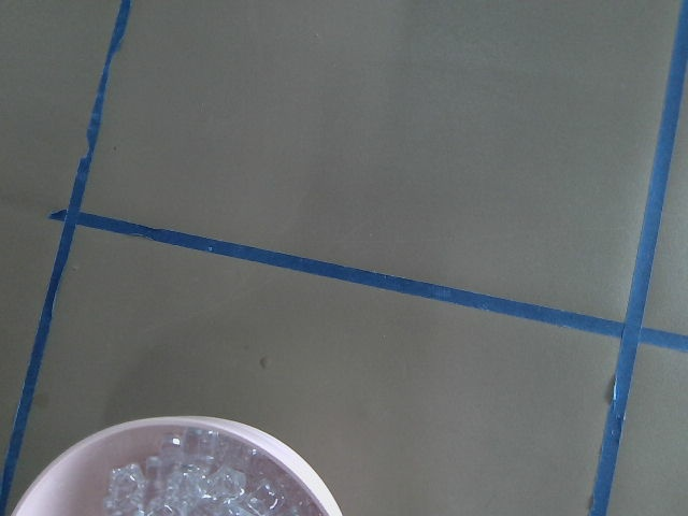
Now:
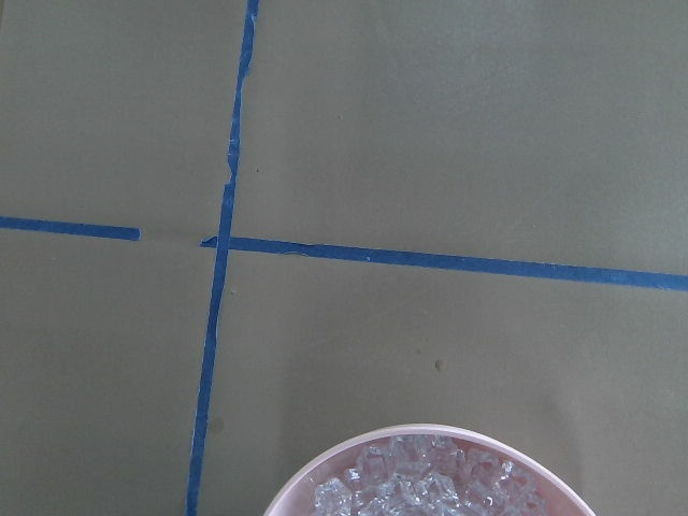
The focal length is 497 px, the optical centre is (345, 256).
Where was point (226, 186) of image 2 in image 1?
[82, 160]
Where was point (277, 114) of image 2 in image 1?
[141, 94]
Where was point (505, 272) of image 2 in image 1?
[339, 277]
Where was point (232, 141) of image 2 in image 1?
[94, 115]
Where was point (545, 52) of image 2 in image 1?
[404, 65]
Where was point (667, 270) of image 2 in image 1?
[488, 292]
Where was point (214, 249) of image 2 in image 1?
[62, 223]
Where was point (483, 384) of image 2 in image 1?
[303, 385]
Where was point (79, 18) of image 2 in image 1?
out of view
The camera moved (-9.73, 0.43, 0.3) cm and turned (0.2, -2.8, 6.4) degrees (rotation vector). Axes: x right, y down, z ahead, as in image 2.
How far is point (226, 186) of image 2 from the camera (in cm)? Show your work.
In image 1: (82, 160)
Lens distortion: small
With the camera's turn undone = (82, 160) rotated by (-0.2, 2.8, -6.4) degrees = (104, 192)
Shift in x = 104 - 226 = -122 px
Pixels from centre = 104 - 345 = -241 px
Depth = (focal length * move right - pixels from centre * move ahead) / shift = (497 * (-9.73) - (-241) * 0.3) / (-122) = (-4835.81 - (-72.3)) / (-122) = -4763.51 / (-122) = 39.0 cm
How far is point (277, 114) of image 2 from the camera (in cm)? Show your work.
In image 1: (141, 94)
Lens distortion: small
With the camera's turn undone = (141, 94) rotated by (-0.2, 2.8, -6.4) degrees = (153, 121)
Shift in x = 153 - 277 = -124 px
Pixels from centre = 153 - 345 = -192 px
Depth = (focal length * move right - pixels from centre * move ahead) / shift = (497 * (-9.73) - (-192) * 0.3) / (-124) = (-4835.81 - (-57.6)) / (-124) = -4778.21 / (-124) = 38.5 cm
